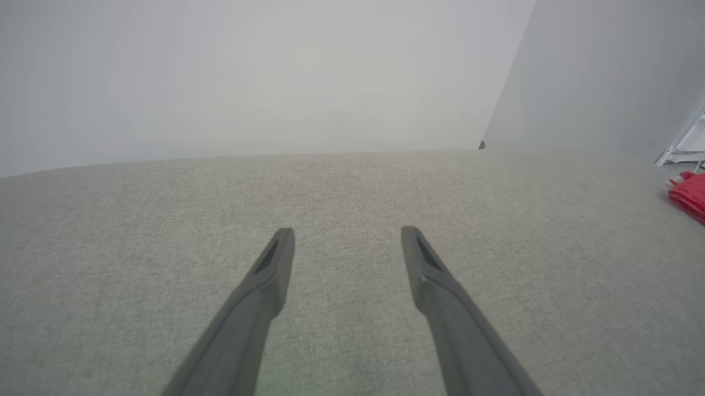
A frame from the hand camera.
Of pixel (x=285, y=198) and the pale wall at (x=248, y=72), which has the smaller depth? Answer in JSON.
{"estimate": "pixel (x=285, y=198)"}
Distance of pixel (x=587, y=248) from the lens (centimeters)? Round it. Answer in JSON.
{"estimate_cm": 23}
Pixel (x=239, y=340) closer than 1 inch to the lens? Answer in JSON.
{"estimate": false}
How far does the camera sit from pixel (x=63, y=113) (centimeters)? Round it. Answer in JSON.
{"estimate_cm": 45}
